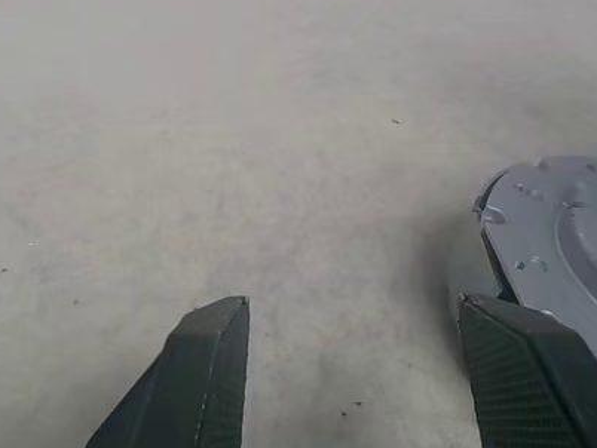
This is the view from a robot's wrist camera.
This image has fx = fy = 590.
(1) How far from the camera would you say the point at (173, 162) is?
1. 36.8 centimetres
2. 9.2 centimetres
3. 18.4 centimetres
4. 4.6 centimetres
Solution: 3.
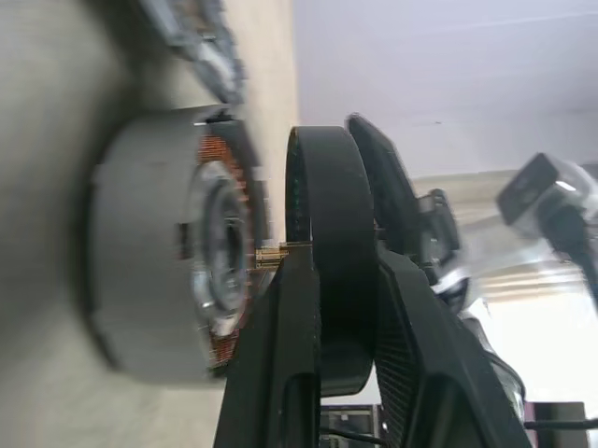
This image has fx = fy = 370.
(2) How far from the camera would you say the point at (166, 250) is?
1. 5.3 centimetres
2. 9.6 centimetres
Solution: 2.
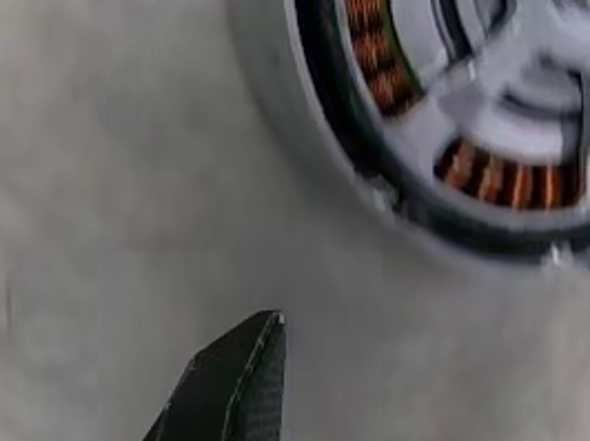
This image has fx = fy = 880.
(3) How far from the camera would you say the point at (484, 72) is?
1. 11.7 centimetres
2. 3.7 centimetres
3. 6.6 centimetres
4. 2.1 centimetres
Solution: 1.
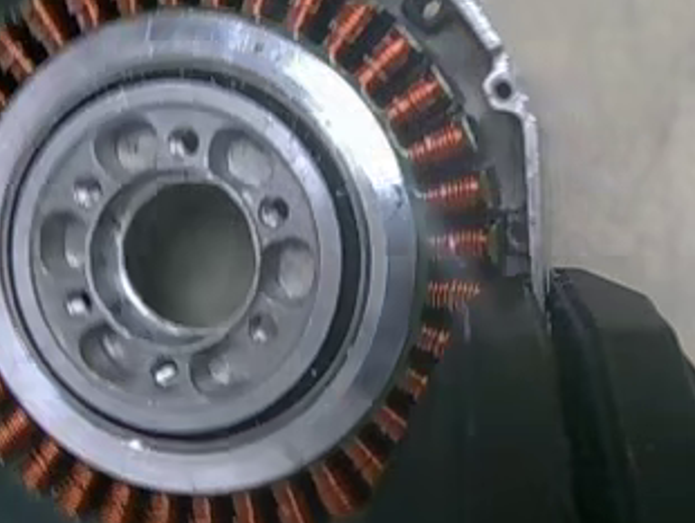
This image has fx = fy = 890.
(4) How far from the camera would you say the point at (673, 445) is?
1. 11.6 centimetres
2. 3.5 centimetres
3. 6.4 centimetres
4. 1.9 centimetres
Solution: 3.
